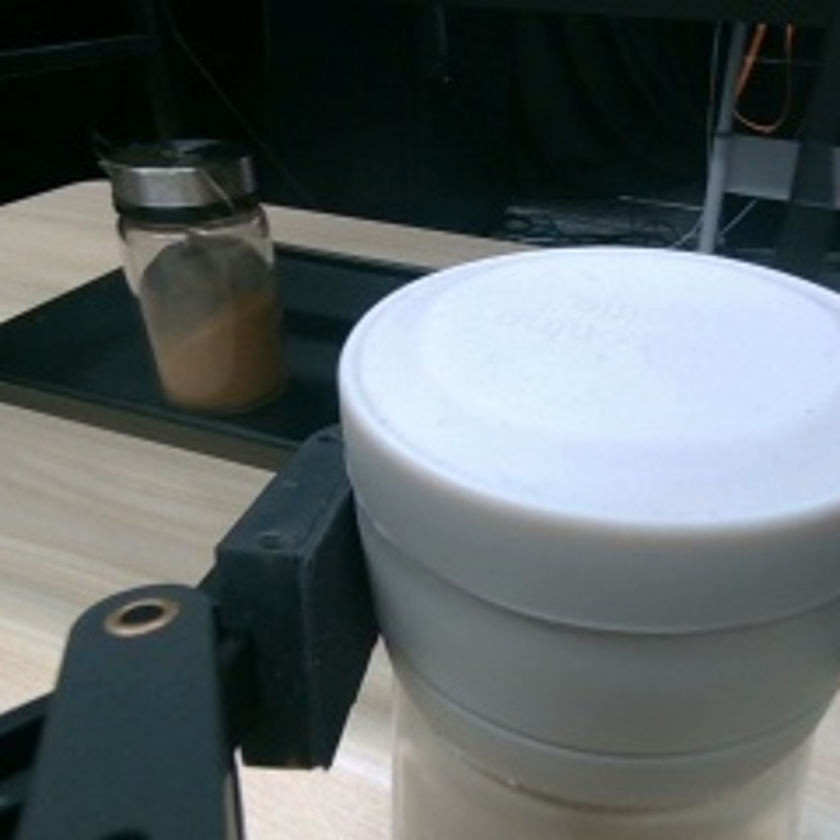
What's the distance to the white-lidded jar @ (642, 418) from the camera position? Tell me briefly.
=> I'd say 2.5 inches.
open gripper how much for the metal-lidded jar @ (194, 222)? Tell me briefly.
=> About 2.3 inches, judging by the image.
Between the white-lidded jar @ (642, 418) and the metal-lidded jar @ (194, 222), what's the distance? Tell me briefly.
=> Around 11.1 inches, point to point.
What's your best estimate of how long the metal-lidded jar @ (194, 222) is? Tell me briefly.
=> 4.6 inches.
